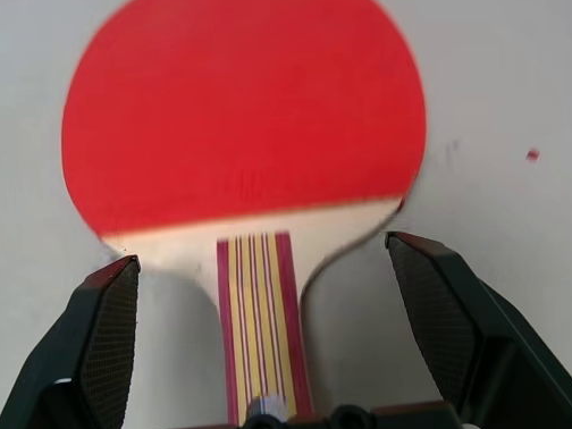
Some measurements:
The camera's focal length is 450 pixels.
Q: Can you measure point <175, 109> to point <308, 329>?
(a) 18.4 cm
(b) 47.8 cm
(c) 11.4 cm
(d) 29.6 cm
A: (c) 11.4 cm
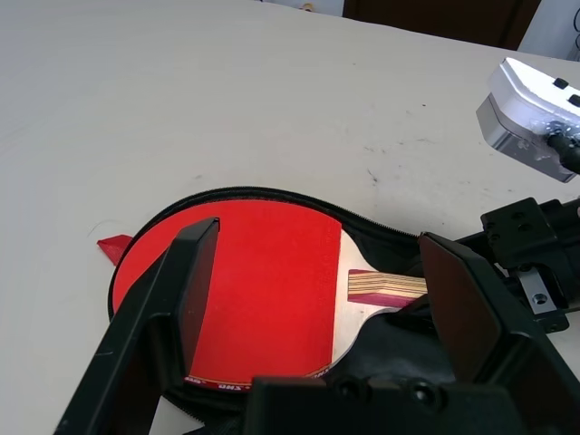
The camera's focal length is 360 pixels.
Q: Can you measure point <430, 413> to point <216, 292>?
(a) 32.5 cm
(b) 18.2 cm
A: (b) 18.2 cm
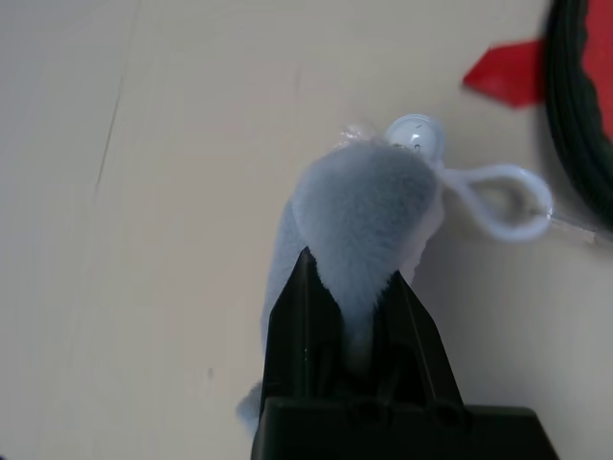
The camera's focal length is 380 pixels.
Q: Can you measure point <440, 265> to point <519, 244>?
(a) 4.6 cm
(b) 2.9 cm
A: (b) 2.9 cm
